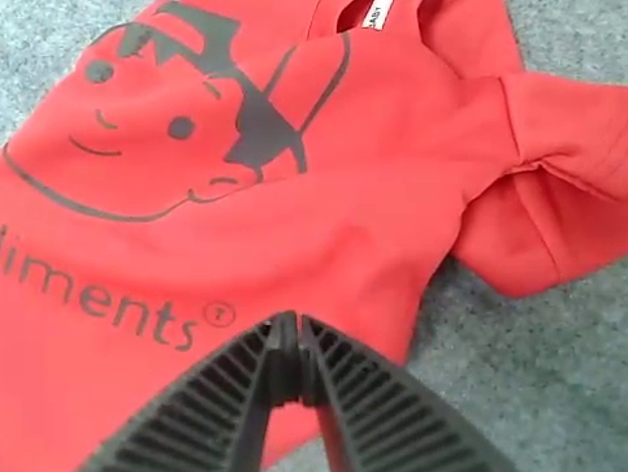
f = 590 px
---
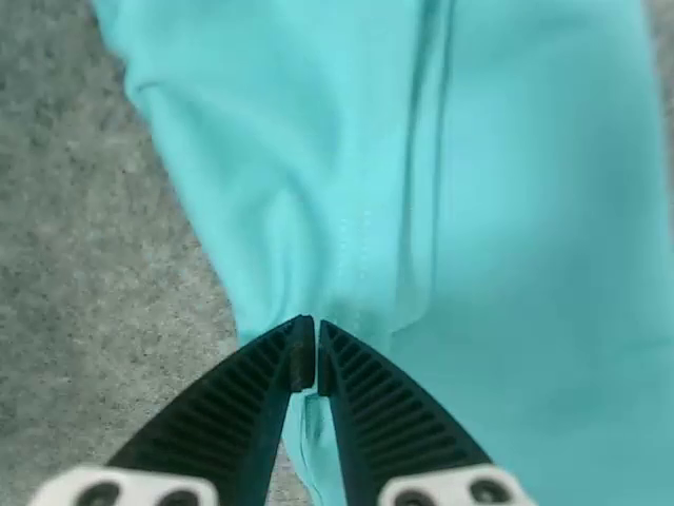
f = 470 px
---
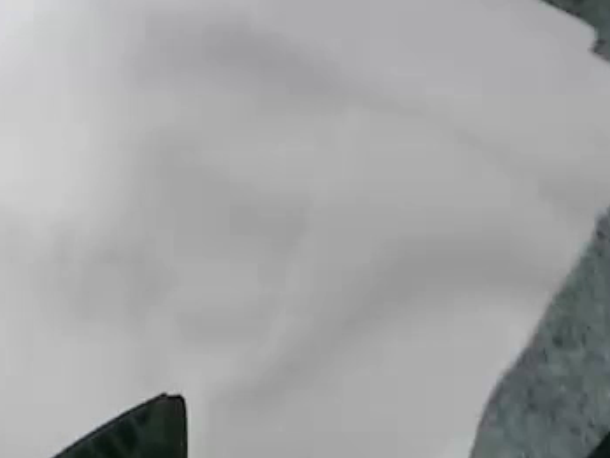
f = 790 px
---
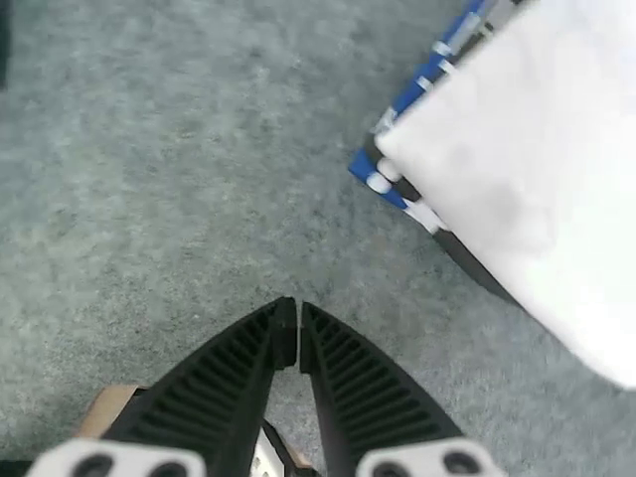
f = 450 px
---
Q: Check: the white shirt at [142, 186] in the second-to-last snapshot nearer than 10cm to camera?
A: no
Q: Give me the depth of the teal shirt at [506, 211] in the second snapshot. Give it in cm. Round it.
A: 14cm
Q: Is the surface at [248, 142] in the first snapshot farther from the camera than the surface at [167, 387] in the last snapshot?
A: yes
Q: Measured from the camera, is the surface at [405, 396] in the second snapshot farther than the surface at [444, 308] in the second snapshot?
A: no
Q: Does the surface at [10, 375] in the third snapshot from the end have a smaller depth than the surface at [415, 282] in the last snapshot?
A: yes
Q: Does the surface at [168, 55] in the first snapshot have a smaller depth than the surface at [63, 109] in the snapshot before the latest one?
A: no
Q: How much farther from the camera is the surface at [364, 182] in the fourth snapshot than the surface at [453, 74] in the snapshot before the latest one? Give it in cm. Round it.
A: 3cm
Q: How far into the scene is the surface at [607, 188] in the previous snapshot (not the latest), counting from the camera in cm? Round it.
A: 21cm
